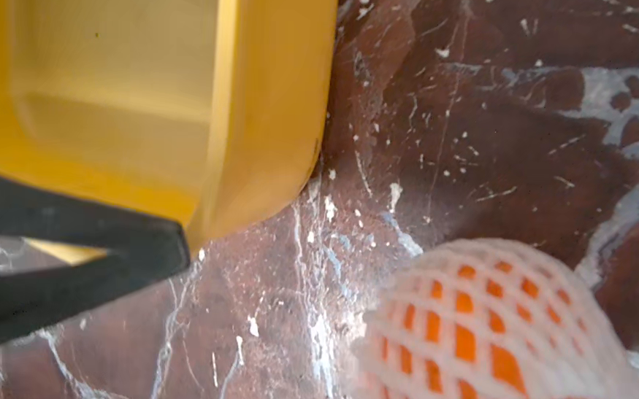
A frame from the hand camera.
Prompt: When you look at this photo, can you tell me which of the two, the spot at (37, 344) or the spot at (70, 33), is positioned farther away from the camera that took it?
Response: The spot at (37, 344).

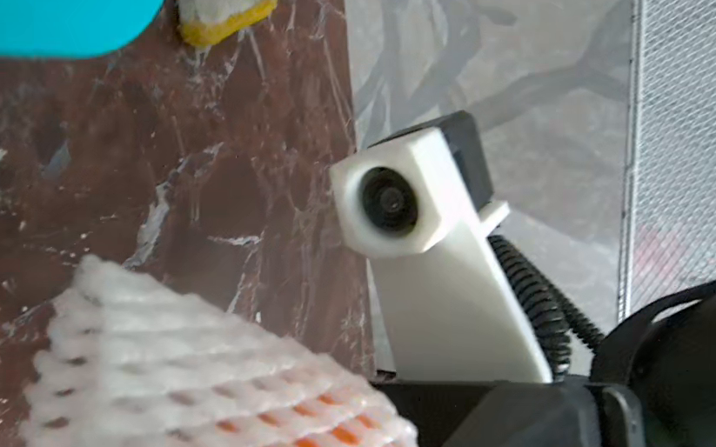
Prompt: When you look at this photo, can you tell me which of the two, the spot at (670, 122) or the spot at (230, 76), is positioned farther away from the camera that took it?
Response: The spot at (670, 122).

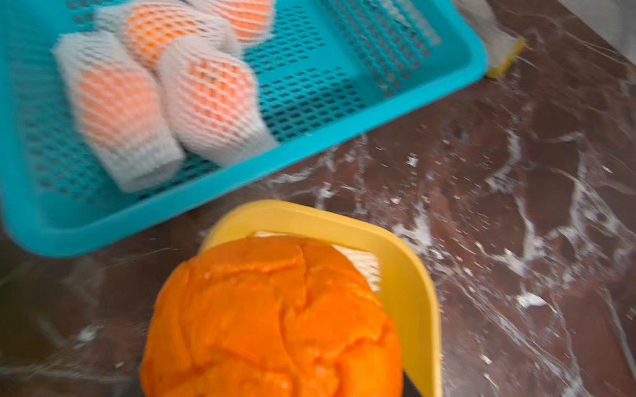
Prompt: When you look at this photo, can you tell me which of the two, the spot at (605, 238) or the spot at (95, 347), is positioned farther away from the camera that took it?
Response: The spot at (605, 238).

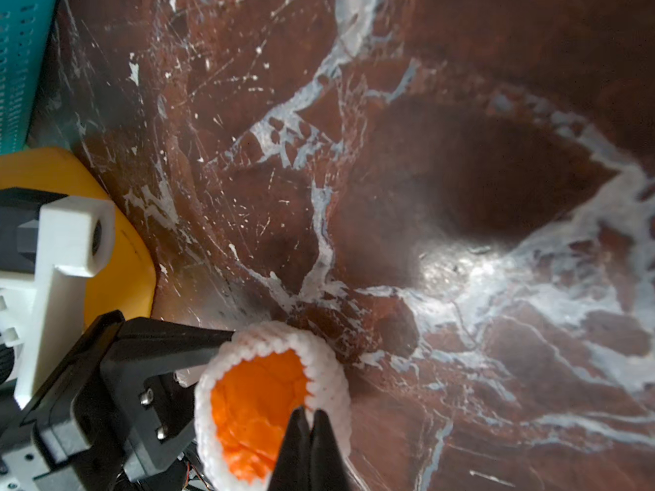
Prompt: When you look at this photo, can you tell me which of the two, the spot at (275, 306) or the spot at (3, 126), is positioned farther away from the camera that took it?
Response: The spot at (3, 126).

